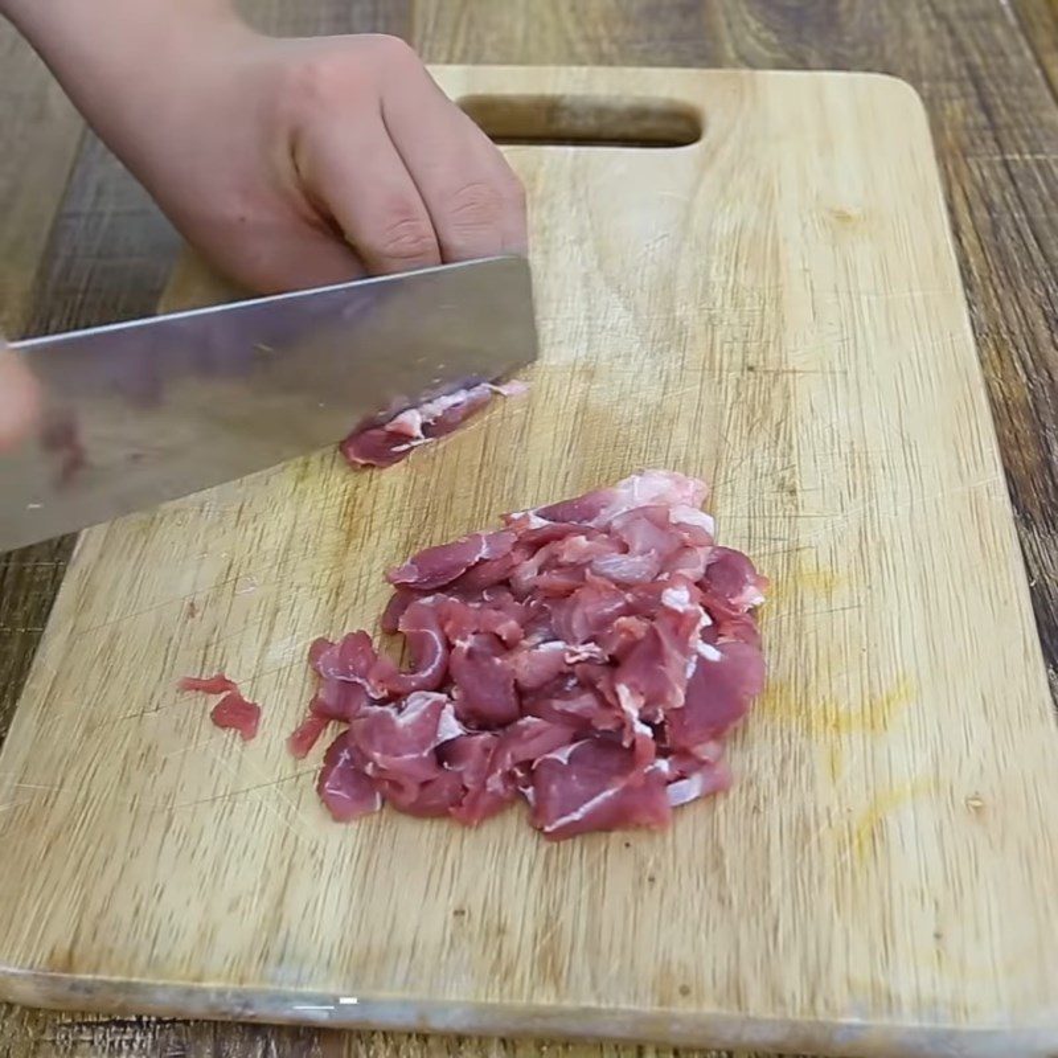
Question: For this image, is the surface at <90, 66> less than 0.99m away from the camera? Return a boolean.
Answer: true

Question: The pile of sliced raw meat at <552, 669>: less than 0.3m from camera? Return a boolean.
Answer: false

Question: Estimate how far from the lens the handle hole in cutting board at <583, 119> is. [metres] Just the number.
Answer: 0.788

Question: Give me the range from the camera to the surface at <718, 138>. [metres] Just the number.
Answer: 0.759

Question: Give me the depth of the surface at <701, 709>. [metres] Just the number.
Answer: 0.573

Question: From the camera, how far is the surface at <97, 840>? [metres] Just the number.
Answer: 0.573

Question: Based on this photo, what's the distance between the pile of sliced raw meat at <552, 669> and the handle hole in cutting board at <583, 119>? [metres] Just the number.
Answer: 0.284

